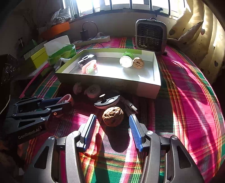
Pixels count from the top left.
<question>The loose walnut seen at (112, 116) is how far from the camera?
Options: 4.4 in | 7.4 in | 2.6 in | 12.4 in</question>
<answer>4.4 in</answer>
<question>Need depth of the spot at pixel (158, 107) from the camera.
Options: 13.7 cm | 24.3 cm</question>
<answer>13.7 cm</answer>
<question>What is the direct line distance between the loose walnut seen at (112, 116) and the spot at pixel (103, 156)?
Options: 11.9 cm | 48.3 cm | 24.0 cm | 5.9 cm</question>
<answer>5.9 cm</answer>
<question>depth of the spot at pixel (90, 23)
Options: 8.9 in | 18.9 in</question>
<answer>18.9 in</answer>
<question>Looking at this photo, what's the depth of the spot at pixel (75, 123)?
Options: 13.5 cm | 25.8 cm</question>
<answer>13.5 cm</answer>
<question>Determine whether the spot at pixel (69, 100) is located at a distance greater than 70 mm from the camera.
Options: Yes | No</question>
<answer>Yes</answer>
